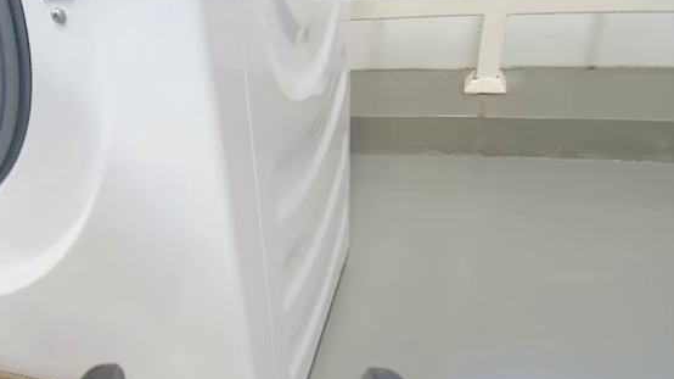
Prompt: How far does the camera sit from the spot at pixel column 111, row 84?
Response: Looks like 34.3 cm.

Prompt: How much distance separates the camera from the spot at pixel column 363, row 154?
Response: Maybe 114.1 cm.

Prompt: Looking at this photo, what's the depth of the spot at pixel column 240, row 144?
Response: The depth is 38.0 cm.

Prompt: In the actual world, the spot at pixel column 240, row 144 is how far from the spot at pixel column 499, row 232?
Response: 60.6 cm

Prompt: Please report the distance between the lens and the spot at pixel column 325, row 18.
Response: 57.8 cm from the camera.

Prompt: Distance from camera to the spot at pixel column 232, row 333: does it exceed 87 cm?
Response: No

